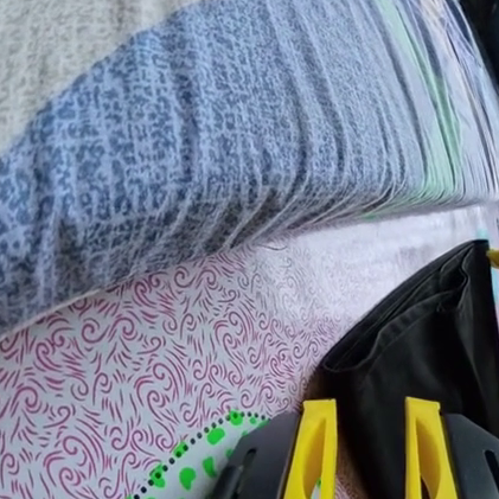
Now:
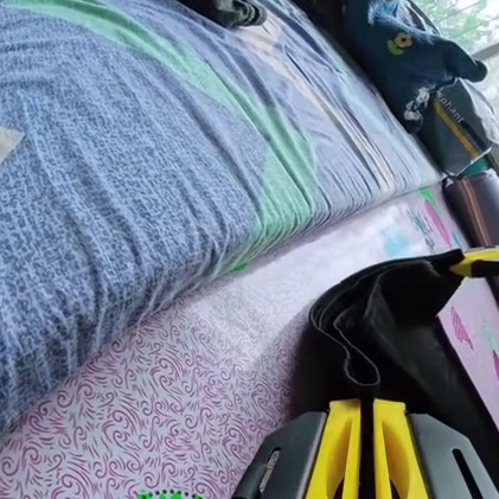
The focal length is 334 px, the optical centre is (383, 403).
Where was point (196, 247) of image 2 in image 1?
[381, 179]
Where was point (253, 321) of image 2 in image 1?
[369, 273]
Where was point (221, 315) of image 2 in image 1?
[346, 256]
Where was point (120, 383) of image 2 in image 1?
[244, 284]
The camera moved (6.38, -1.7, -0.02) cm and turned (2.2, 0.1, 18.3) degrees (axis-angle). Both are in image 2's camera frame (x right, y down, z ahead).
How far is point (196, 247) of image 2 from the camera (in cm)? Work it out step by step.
In image 1: (381, 179)
Lens distortion: too large to triangulate
Depth ≈ 14.9 cm
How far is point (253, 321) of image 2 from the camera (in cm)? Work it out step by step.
In image 1: (369, 273)
Lens distortion: too large to triangulate
Depth ≈ 25.2 cm
